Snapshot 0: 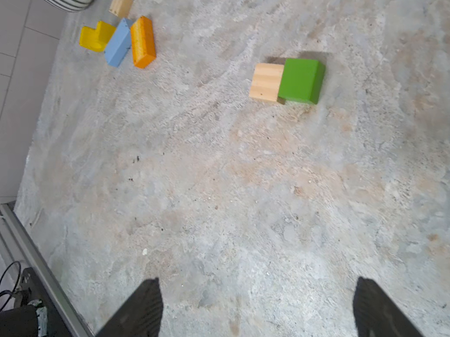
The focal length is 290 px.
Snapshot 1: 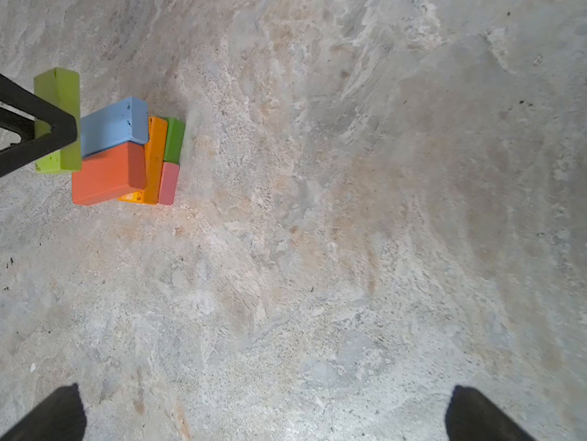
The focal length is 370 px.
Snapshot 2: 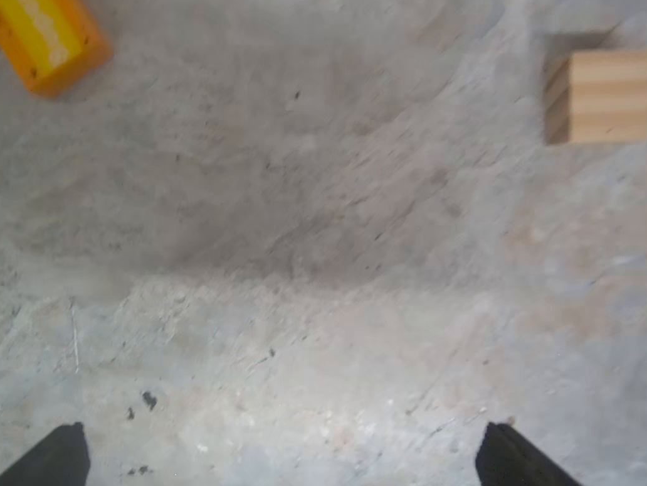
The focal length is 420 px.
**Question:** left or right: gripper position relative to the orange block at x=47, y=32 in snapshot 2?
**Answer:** right

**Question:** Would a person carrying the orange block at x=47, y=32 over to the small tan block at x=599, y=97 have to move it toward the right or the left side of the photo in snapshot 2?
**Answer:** right

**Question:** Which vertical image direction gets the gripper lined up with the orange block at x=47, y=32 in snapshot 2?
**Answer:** up

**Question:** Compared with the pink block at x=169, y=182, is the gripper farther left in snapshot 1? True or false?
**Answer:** False.

